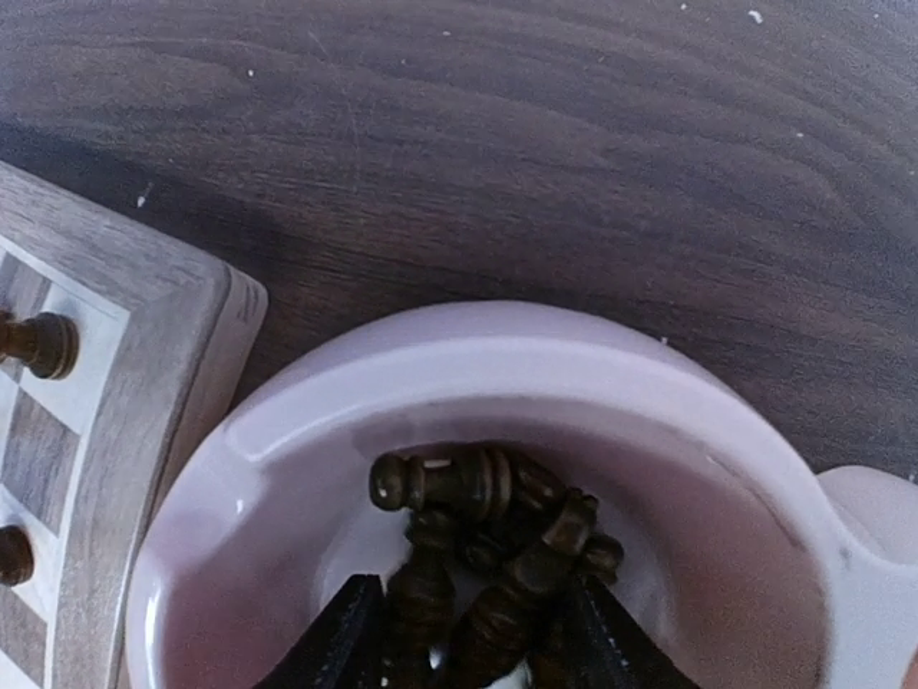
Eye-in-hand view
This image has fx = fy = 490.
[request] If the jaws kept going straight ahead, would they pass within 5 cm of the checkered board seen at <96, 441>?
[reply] no
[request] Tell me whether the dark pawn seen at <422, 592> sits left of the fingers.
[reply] yes
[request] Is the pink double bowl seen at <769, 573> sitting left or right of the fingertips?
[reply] right
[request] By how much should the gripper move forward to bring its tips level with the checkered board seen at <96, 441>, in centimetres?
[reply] 1.1 cm
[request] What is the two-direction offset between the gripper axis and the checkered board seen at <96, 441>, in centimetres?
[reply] left 9.0 cm, then up 2.8 cm
